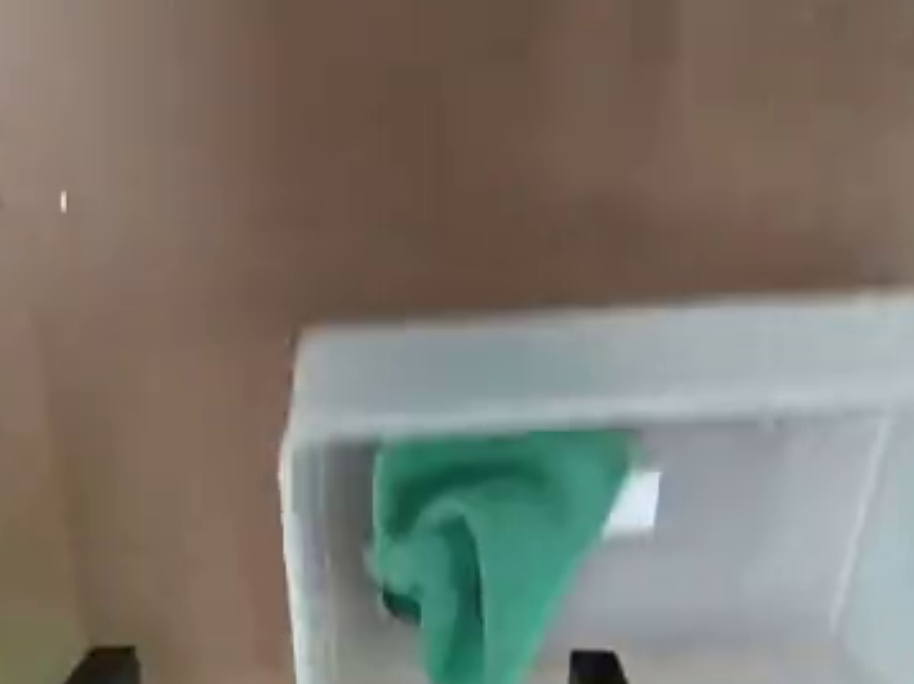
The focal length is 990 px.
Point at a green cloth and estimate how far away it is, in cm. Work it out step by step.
Pixel: (488, 527)
Endpoints: (368, 571), (575, 571)
Apparent size = 575 - 368 = 207 px
Actual size ≈ 9.4 cm
Depth = focal length × actual size / apparent size = 990 × 9.4 / 207 = 45.0 cm
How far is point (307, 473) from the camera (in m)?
0.384
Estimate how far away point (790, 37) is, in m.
0.397
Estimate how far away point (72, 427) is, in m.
0.446
